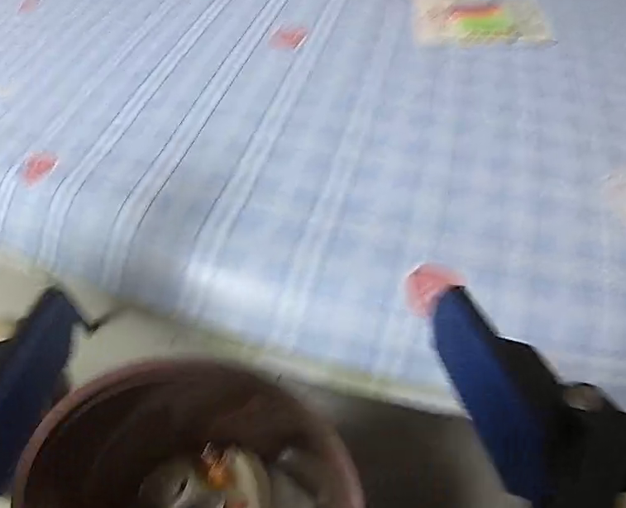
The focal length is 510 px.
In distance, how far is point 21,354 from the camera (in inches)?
3.32

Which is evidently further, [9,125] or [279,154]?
[9,125]

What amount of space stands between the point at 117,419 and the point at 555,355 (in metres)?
0.35

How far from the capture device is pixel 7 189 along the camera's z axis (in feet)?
0.95

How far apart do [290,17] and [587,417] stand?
14.91 inches

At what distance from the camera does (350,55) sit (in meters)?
0.34

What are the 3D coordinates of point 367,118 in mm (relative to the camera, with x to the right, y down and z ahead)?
(34, -82, 305)

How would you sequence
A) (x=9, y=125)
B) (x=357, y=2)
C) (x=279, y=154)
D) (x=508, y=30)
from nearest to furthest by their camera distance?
(x=279, y=154), (x=9, y=125), (x=508, y=30), (x=357, y=2)

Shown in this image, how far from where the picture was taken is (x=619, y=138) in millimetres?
283

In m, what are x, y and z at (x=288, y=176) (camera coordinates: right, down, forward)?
(-0.014, -0.043, 0.282)

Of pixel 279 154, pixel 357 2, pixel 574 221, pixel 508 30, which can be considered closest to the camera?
pixel 574 221

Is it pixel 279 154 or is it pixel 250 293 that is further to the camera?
pixel 279 154

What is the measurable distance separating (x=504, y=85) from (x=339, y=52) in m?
0.12

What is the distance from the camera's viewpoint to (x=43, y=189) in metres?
0.29

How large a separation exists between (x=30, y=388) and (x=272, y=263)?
0.17 metres

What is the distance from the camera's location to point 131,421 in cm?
42.8

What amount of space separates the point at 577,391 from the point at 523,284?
0.17 meters

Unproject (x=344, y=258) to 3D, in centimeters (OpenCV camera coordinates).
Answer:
(1.5, 0.3, 25.0)

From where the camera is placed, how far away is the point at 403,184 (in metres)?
0.27

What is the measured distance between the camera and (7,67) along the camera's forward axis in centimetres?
37.3

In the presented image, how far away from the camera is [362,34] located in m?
0.36

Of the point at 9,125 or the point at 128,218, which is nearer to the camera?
the point at 128,218
